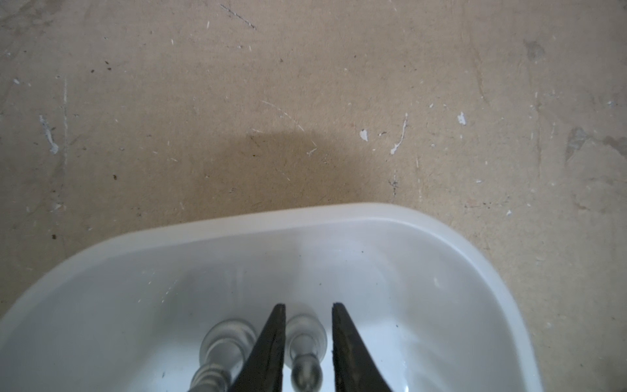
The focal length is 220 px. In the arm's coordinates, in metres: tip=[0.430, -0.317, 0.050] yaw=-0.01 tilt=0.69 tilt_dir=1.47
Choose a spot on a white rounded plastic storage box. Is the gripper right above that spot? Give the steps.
White rounded plastic storage box: pixel (155, 296)
Where the gripper would land: (307, 299)
Offset right in the picture ≈ -0.078 m
Offset up in the picture ≈ 0.004 m
Picture right, in the arm's axes = (cos(yaw), sin(yaw)) = (cos(-0.01), sin(-0.01)) = (1.000, -0.010)
Picture up, in the arm's axes = (-sin(yaw), cos(yaw)) = (0.010, 1.000)
Move = offset right × picture right + offset up × picture up = -0.078 × (1.000, -0.010) + 0.004 × (0.010, 1.000) = (-0.078, 0.005) m
Target = tip + move = (0.430, -0.317) + (-0.078, 0.005) = (0.352, -0.312) m
Distance to move = √((-0.078)² + 0.005²) = 0.078 m
Lined up (within 0.02 m)? 0.078 ≥ 0.02, so no
